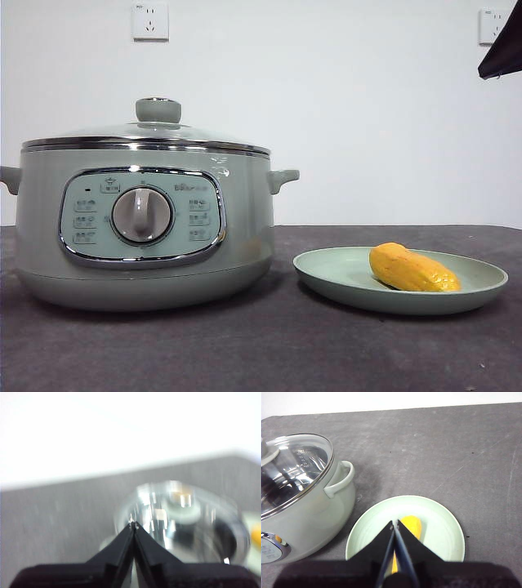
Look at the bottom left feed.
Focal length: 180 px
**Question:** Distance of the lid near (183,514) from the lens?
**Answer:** Approx. 30.8 centimeters.

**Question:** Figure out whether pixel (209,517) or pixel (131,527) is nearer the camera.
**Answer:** Pixel (131,527).

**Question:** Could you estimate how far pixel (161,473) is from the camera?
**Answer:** Approx. 79.9 centimeters.

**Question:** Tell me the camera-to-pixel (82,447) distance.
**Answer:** Approx. 76.4 centimeters.

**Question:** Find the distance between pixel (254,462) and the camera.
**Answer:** Approx. 87.6 centimeters.

